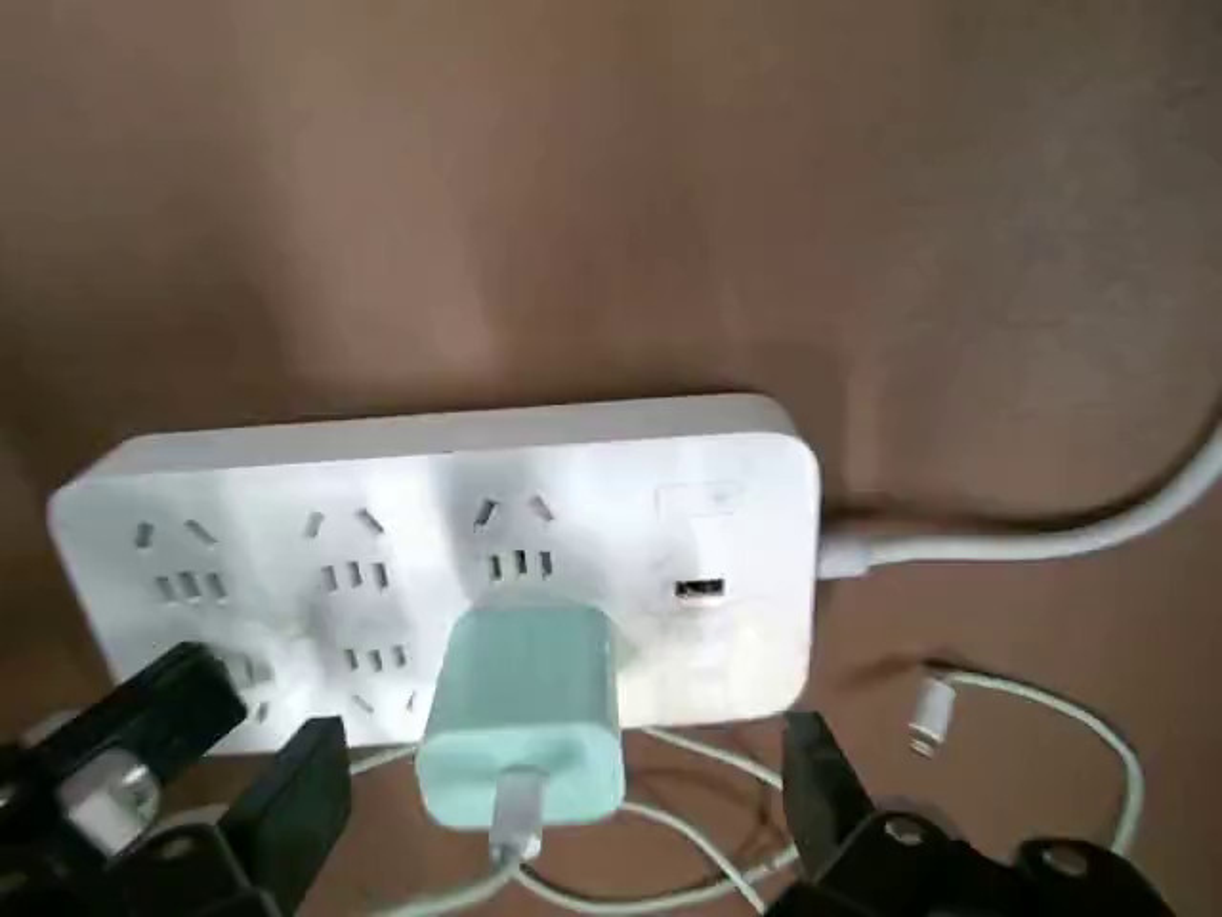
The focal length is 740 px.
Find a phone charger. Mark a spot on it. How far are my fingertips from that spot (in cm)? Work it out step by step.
Where the fingertips would meet: pixel (573, 721), depth ~ 15.6 cm
Phone charger: pixel (520, 709), depth ~ 15.4 cm
Forward = object depth - fingertip depth = 15.4 - 15.6 = -0.2 cm
Right of the fingertips ~ -1.1 cm
Down from the fingertips ~ -0.3 cm
Total distance = sqrt(forward**2 + right**2 + down**2) = sqrt((-0.2)**2 + (-1.1)**2 + (-0.3)**2) = 1.2 cm
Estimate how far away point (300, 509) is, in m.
0.17
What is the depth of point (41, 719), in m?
0.23
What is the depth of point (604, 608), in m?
0.19
